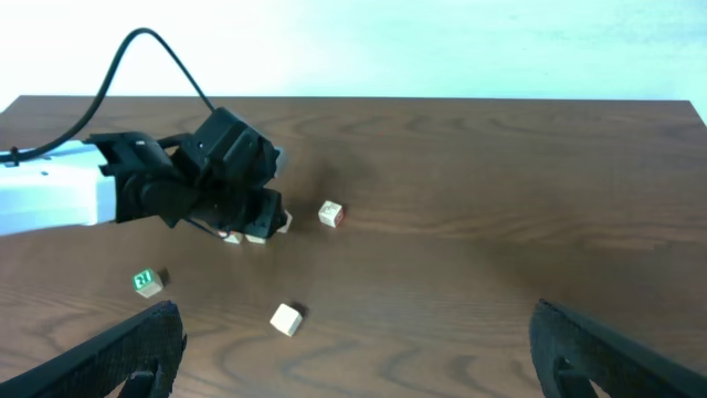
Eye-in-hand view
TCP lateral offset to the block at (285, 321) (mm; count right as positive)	-93
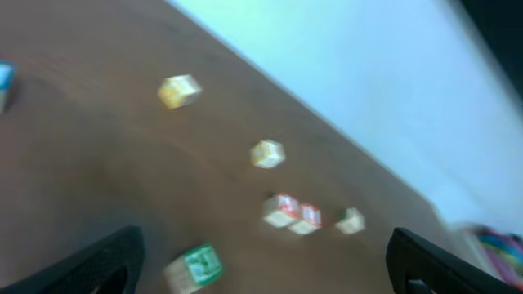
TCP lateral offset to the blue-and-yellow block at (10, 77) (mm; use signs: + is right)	-194
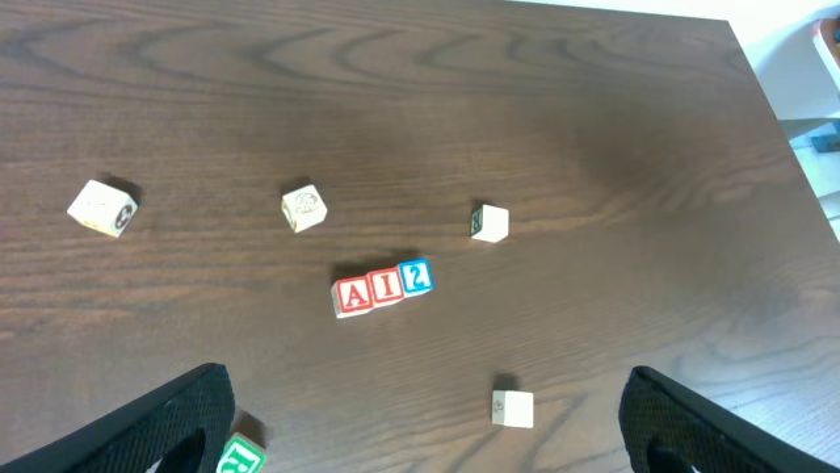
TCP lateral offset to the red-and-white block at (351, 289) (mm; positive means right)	-64
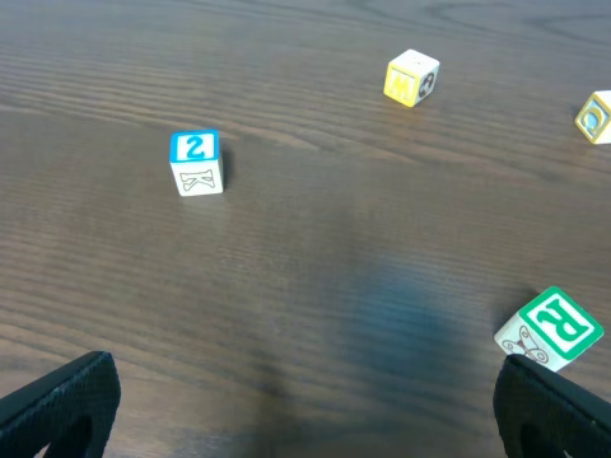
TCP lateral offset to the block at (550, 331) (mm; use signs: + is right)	115
